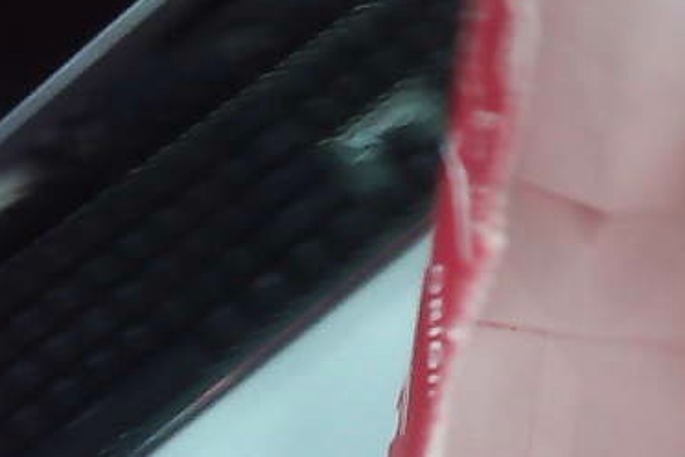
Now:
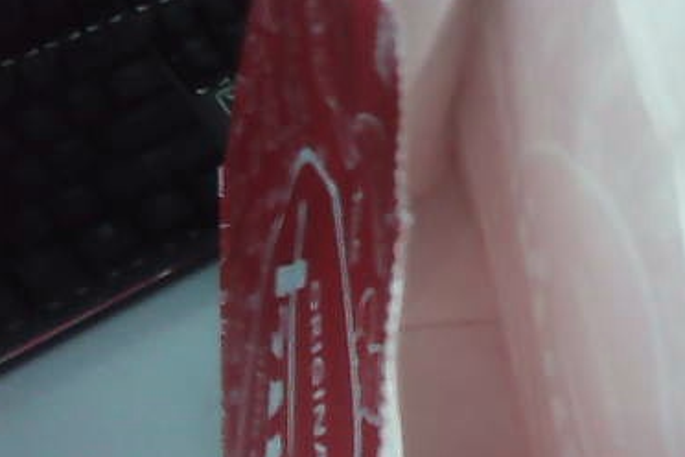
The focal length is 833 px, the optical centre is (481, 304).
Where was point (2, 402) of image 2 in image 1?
[210, 430]
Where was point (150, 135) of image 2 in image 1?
[289, 191]
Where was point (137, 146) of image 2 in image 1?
[280, 202]
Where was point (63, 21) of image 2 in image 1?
[207, 103]
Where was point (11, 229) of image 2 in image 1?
[194, 291]
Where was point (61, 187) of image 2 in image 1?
[226, 248]
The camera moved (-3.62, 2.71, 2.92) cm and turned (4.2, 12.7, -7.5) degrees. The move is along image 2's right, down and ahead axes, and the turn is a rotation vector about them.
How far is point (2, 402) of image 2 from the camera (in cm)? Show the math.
In image 1: (210, 430)
Lens distortion: small
Corrected for the turn = (210, 430) rotated by (-4.2, -12.7, 7.5) degrees = (-40, 456)
Parallax in y = 456 − 402 = 54 px
Pixels from centre = 456 − 304 = 152 px
Depth = (focal length × move down − pixels from centre × move ahead) ÷ parallax = (833 × 2.71 − 152 × 2.92) ÷ 54 = (2257.43 − 443.84) ÷ 54 = 1813.59 ÷ 54 = 33.6 cm
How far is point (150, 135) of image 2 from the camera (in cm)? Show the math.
In image 1: (289, 191)
Lens distortion: small
Corrected for the turn = (289, 191) rotated by (-4.2, -12.7, 7.5) degrees = (98, 208)
Parallax in y = 208 − 135 = 73 px
Pixels from centre = 208 − 304 = -96 px
Depth = (focal length × move down − pixels from centre × move ahead) ÷ parallax = (833 × 2.71 − (-96) × 2.92) ÷ 73 = (2257.43 − (-280.32)) ÷ 73 = 2537.75 ÷ 73 = 34.8 cm
